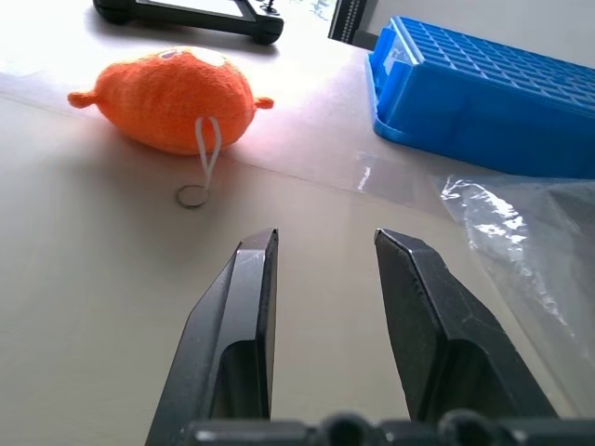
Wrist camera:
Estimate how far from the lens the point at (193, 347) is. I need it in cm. ~6.2 centimetres
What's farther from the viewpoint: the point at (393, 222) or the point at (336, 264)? The point at (393, 222)
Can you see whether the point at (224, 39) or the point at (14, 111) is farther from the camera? The point at (224, 39)
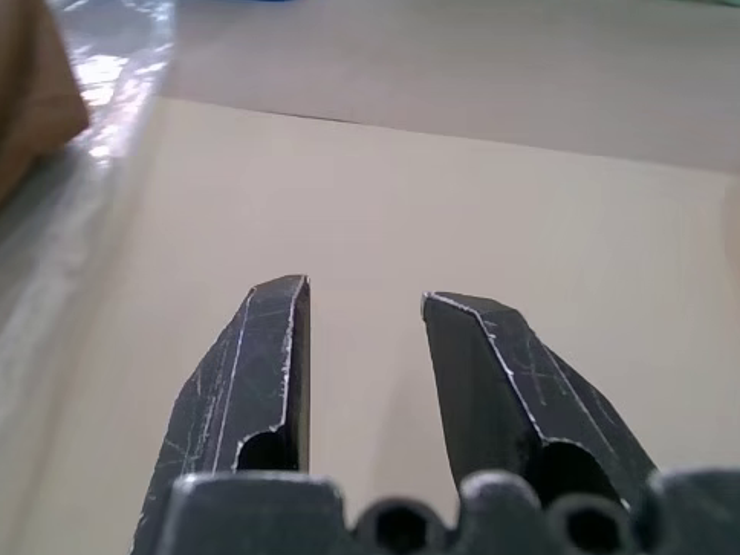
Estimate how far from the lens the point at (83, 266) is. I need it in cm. ~18.1 centimetres
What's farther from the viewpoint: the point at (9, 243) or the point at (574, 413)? The point at (9, 243)
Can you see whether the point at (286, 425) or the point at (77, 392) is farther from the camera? The point at (77, 392)
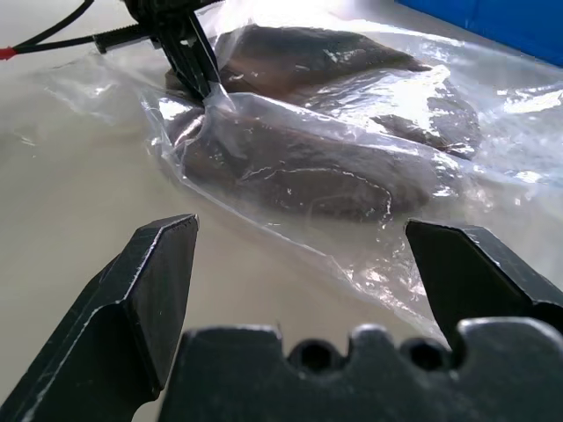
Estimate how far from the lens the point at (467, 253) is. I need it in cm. ~7.2 centimetres
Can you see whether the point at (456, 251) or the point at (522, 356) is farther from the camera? The point at (456, 251)
